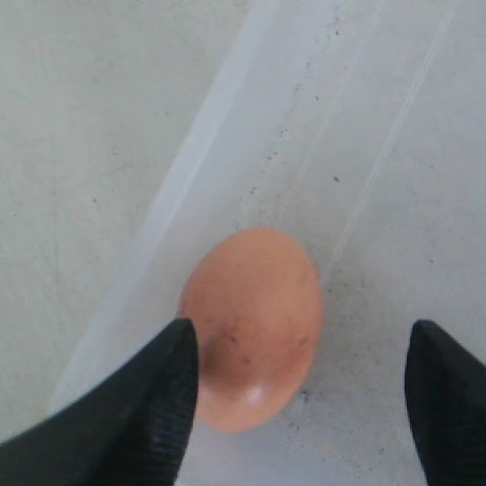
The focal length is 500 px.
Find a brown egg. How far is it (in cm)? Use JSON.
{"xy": [251, 301], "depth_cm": 13.7}
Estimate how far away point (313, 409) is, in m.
0.168
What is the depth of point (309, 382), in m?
0.170
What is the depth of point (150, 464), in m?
0.087
